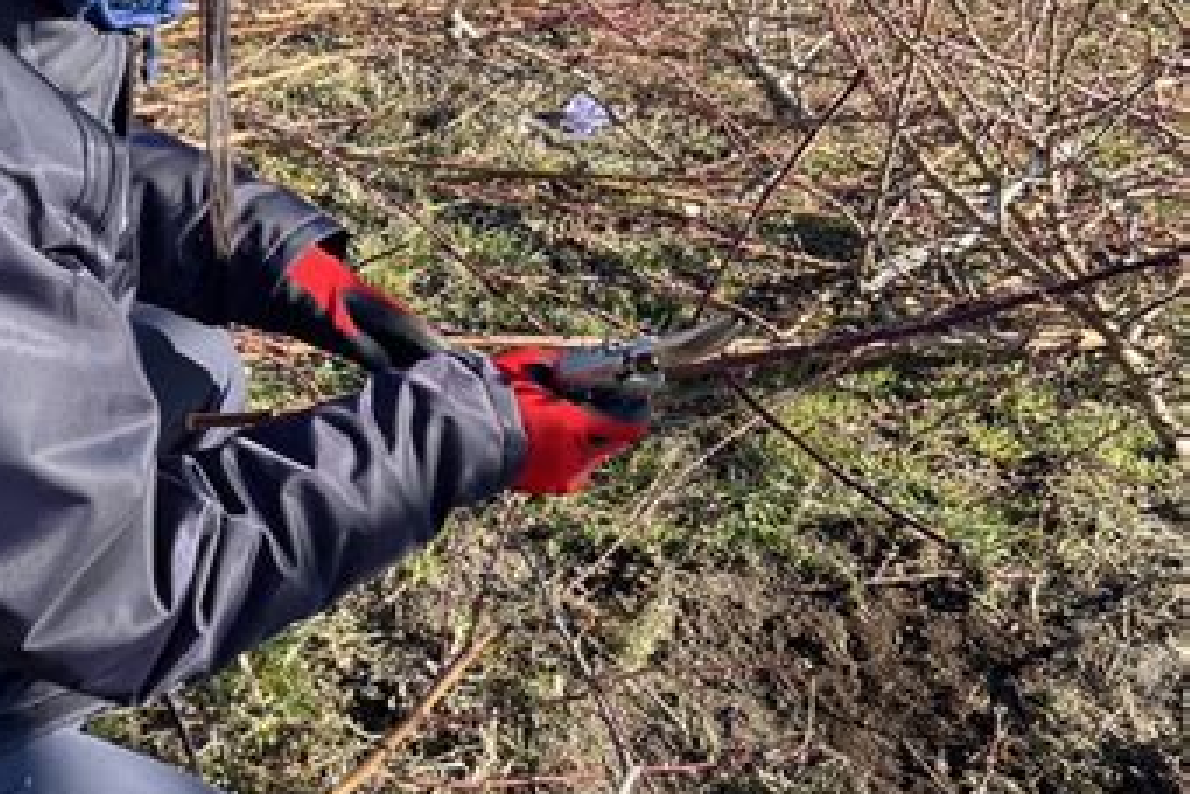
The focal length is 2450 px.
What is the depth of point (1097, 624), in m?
1.692
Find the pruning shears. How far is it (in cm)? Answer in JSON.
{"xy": [649, 372], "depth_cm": 127.9}
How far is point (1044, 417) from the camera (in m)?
1.937
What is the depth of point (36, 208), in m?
1.038
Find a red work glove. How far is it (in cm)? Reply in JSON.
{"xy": [351, 313], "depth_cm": 142.8}
